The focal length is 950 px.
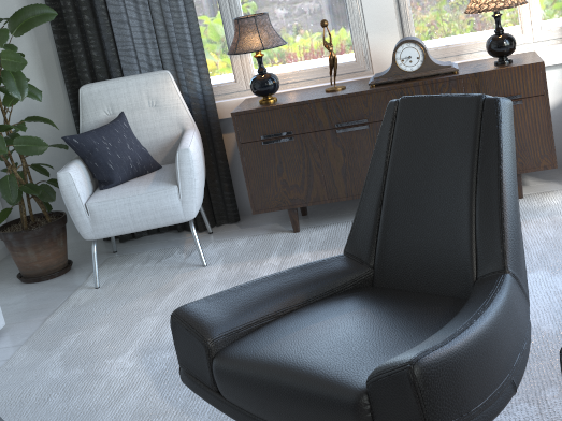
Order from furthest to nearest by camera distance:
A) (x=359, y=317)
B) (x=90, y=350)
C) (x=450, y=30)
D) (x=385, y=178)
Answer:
(x=450, y=30) > (x=90, y=350) > (x=385, y=178) > (x=359, y=317)

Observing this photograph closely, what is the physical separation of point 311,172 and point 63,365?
1.45m

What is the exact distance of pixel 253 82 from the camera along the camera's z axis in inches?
170

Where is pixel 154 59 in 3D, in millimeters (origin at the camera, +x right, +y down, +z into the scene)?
(-599, -719, 4601)

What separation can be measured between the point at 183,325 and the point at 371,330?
0.47m

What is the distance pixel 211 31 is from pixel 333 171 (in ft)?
3.28

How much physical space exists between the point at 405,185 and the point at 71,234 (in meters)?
2.98

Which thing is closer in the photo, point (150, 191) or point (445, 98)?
point (445, 98)

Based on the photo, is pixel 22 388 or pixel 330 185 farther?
pixel 330 185

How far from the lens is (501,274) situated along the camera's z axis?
2.23 meters

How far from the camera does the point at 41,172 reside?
4.62 meters

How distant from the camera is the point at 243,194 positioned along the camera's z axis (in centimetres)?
490

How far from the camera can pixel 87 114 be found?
4.56 metres

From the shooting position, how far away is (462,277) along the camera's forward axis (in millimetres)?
2351

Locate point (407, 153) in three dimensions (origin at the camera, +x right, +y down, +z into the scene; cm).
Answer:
(34, -15, 250)

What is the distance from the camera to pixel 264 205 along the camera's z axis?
4.38 m

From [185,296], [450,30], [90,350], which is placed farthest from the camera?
[450,30]

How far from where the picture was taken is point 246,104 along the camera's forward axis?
4.44 meters

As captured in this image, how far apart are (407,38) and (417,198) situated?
1.91 m

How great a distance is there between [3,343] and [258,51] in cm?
160

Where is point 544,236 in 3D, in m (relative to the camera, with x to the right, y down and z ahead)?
(1.04, 0.10, 3.69)

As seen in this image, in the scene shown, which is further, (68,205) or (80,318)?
(68,205)

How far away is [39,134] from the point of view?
497cm
